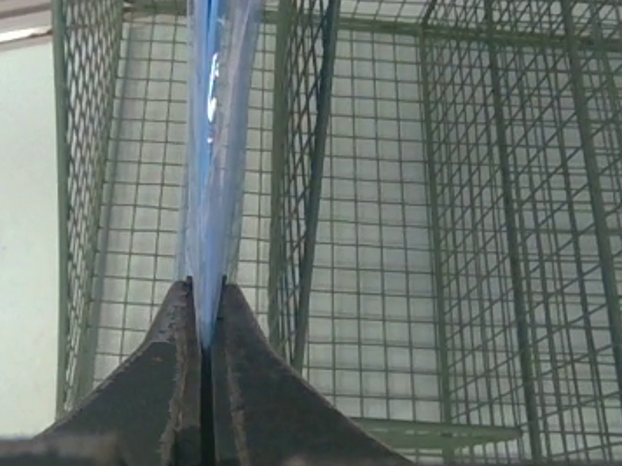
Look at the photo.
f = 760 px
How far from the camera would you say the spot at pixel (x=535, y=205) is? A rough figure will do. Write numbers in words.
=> four hundred twenty millimetres
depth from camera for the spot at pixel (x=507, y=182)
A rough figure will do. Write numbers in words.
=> three hundred ninety-five millimetres
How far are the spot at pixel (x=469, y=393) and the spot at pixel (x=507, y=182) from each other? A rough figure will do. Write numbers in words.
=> one hundred seven millimetres
